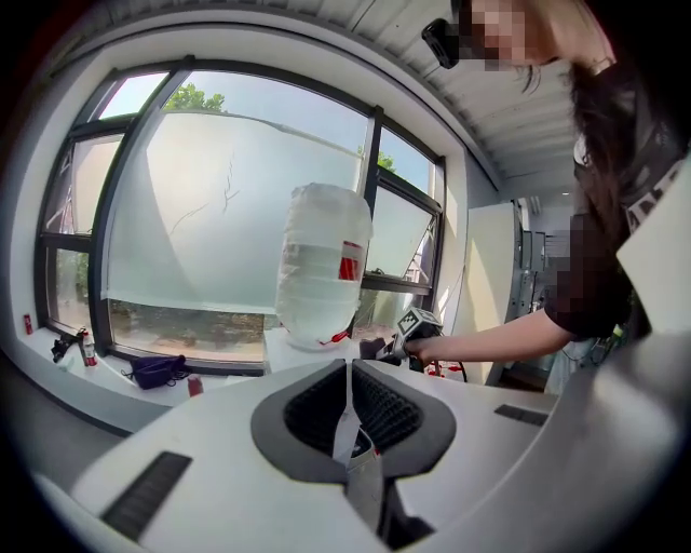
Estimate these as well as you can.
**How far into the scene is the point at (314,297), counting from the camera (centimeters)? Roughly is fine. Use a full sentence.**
From the viewpoint of this photo, the point at (314,297) is 41 centimeters away.

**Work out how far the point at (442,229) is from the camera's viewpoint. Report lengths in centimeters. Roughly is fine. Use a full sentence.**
The distance between the lens and the point at (442,229) is 148 centimeters.

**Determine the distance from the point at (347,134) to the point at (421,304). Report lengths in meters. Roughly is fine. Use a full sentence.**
The actual distance between the point at (347,134) and the point at (421,304) is close to 1.69 meters.

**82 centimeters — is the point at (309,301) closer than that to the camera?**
Yep.

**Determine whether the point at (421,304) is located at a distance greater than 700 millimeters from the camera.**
Yep.

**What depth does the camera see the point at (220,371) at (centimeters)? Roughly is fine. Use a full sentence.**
The camera is separated from the point at (220,371) by 76 centimeters.

